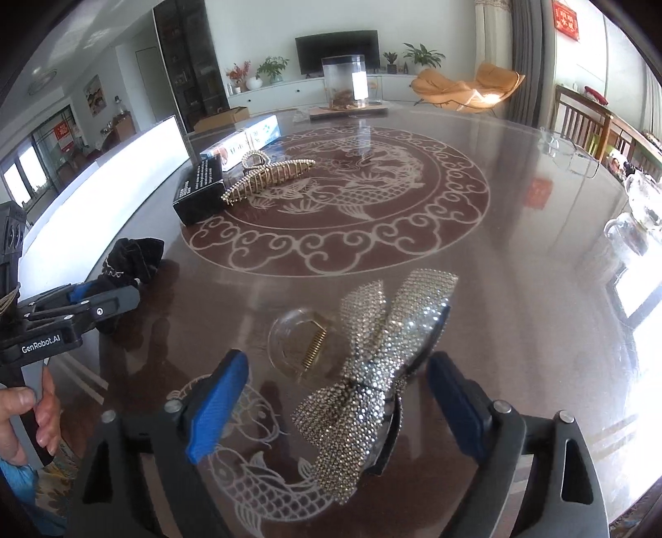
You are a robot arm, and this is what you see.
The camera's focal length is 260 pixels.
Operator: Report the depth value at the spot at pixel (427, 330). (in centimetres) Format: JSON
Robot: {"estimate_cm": 10.5}
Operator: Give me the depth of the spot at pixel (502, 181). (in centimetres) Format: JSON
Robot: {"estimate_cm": 23.2}
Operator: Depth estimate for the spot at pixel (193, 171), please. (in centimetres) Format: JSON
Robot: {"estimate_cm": 25.0}
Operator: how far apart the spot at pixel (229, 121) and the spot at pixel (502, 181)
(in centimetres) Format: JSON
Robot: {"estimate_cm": 296.9}
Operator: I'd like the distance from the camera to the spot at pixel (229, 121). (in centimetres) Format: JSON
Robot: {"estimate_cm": 224.3}
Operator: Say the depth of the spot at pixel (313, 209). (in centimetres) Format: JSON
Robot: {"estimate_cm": 21.9}
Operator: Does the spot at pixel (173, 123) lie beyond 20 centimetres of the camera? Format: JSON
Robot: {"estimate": true}
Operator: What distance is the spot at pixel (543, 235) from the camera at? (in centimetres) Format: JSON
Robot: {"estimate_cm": 17.3}
